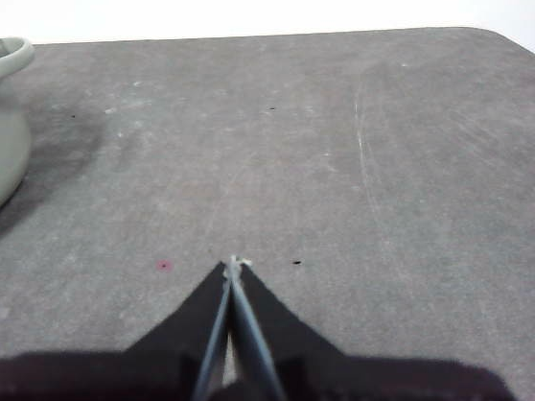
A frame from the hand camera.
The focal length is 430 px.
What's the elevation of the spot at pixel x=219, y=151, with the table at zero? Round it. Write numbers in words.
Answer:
zero centimetres
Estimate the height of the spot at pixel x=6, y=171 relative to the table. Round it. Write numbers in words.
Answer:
four centimetres
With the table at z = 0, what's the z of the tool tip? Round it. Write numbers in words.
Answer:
eleven centimetres
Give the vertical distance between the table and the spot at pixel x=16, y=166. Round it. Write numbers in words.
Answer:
four centimetres
